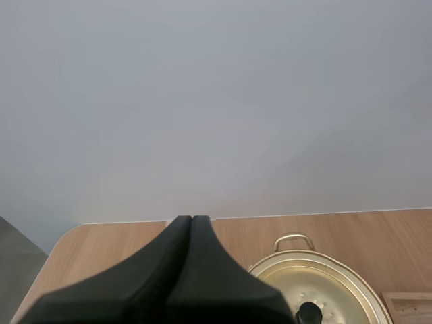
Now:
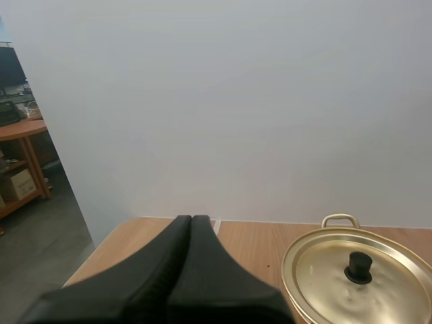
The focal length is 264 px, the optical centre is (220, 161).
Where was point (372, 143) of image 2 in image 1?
[331, 142]
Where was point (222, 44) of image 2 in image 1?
[131, 37]
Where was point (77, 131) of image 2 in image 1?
out of view
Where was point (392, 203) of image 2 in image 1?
[349, 194]
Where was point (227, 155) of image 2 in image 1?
[167, 163]
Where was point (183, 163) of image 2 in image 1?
[118, 174]
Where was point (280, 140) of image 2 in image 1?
[227, 145]
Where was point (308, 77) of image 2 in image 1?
[255, 75]
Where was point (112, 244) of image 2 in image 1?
[57, 267]
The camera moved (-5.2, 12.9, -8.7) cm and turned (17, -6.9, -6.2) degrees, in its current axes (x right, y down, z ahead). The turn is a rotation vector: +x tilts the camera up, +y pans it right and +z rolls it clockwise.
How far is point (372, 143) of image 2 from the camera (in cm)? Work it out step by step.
In image 1: (331, 142)
Lens distortion: small
With the camera's turn undone = (331, 142) rotated by (-17, 6.9, 6.2) degrees = (372, 238)
Parallax in y = 238 - 143 = 95 px
Pixels from centre = 238 - 161 = 77 px
Depth = (focal length * move down - pixels from centre * move ahead) / parallax = (264 * 12.9 - 77 * (-8.7)) / 95 = (3405.6 - (-669.9)) / 95 = 4075.5 / 95 = 42.9 cm
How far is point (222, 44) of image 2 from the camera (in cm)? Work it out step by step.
In image 1: (131, 37)
Lens distortion: small
With the camera's turn undone = (131, 37) rotated by (-17, 6.9, 6.2) degrees = (180, 119)
Parallax in y = 119 - 44 = 75 px
Pixels from centre = 119 - 161 = -42 px
Depth = (focal length * move down - pixels from centre * move ahead) / parallax = (264 * 12.9 - (-42) * (-8.7)) / 75 = (3405.6 - 365.4) / 75 = 3040.2 / 75 = 40.5 cm
